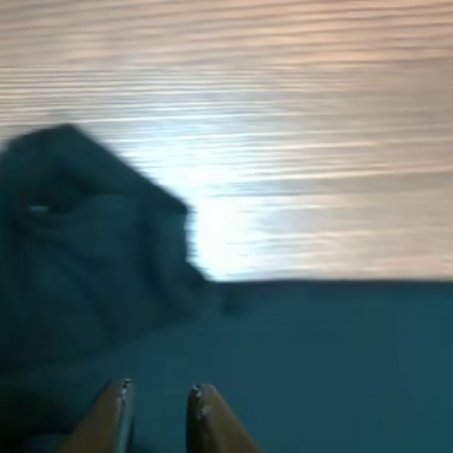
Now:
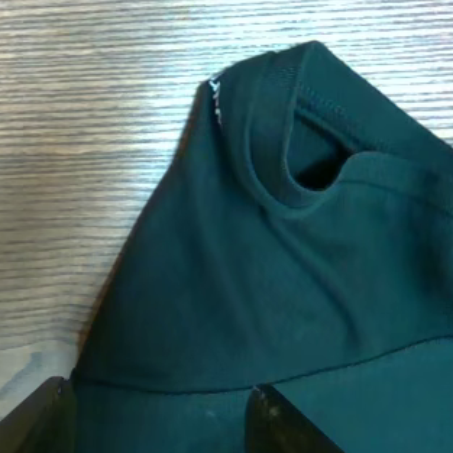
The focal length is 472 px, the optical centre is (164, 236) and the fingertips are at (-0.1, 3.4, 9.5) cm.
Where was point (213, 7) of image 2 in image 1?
[6, 100]
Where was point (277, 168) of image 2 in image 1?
[39, 204]
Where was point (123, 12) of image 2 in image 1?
out of view
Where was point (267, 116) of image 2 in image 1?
[35, 170]
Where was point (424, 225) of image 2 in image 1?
[146, 243]
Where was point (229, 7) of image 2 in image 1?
[17, 101]
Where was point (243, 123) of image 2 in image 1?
[21, 175]
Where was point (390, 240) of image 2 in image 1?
[124, 255]
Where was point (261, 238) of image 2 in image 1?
[37, 254]
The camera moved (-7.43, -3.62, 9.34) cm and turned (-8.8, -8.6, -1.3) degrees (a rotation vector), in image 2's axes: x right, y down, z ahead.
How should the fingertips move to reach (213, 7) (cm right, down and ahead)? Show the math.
In image 1: (6, 100)
Lens distortion: small
With the camera's turn undone = (6, 100) rotated by (8.8, 8.6, 1.3) degrees = (79, 21)
Shift in x = 79 - 213 = -134 px
Pixels from centre = 79 - 164 = -85 px
Depth = (focal length · move right - pixels from centre · move ahead) / shift = (472 · (-7.43) - (-85) · 9.34) / (-134) = (-3506.96 - (-793.9)) / (-134) = -2713.06 / (-134) = 20.2 cm
Right of the camera = (x - centre x) · depth / focal length = (213 - 164) · 20.2 / 472 = 2.1 cm
Down from the camera = (y - centre y) · depth / focal length = (7 - 236) · 20.2 / 472 = -9.8 cm
From the fingertips = (right, down, depth) - fingertips = (2.1, -9.8, 20.2) - (-0.1, 3.4, 9.5) = (2.2, -13.2, 10.7) cm
Between the fingers? no
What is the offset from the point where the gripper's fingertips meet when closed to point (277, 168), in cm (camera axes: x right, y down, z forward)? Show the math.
In image 1: (39, 204)
Lens distortion: small
With the camera's turn undone = (39, 204) rotated by (8.8, 8.6, 1.3) degrees = (112, 130)
Shift in x = 112 - 277 = -165 px
Pixels from centre = 112 - 164 = -52 px
Depth = (focal length · move right - pixels from centre · move ahead) / shift = (472 · (-7.43) - (-52) · 9.34) / (-165) = (-3506.96 - (-485.68)) / (-165) = -3021.28 / (-165) = 18.3 cm
Right of the camera = (x - centre x) · depth / focal length = (277 - 164) · 18.3 / 472 = 4.4 cm
Down from the camera = (y - centre y) · depth / focal length = (168 - 236) · 18.3 / 472 = -2.6 cm
From the fingertips = (right, down, depth) - fingertips = (4.4, -2.6, 18.3) - (-0.1, 3.4, 9.5) = (4.5, -6.0, 8.8) cm
Between the fingers? no
